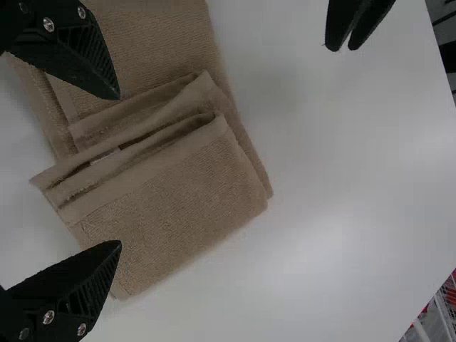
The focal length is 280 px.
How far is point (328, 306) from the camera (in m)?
0.385
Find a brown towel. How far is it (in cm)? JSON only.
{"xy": [179, 182], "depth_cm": 26.0}
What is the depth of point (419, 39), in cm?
48.3
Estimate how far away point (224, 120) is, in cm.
27.3
